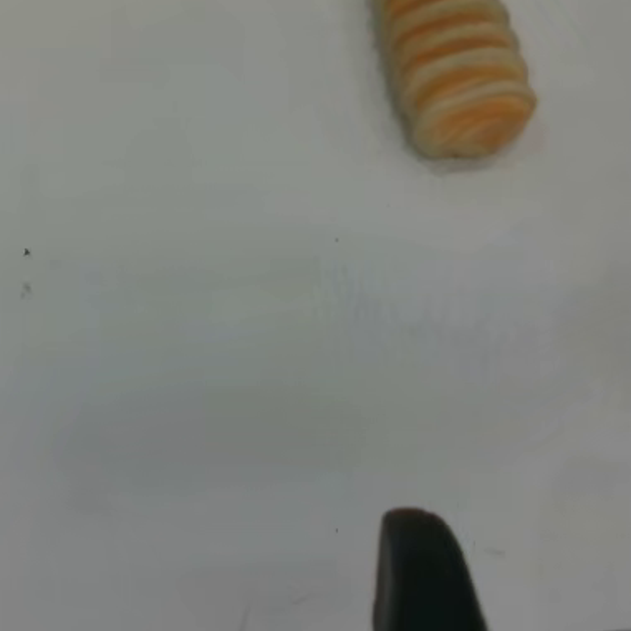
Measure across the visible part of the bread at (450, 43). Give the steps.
Real span ≈ 6.2 cm
Edges: (388, 62), (509, 26)
Apparent span = √((509 − 388)² + (62 − 26)²) = 126 px
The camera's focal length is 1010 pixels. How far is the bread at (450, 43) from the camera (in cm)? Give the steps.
Depth = focal length × real span / apparent span = 1010 × 6.2 / 126 = 49.7 cm
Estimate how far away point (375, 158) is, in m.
0.531
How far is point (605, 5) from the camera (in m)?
0.570
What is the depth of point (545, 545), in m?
0.438
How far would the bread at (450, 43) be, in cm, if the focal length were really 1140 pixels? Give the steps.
Depth = focal length × real span / apparent span = 1140 × 6.2 / 126 = 56.1 cm
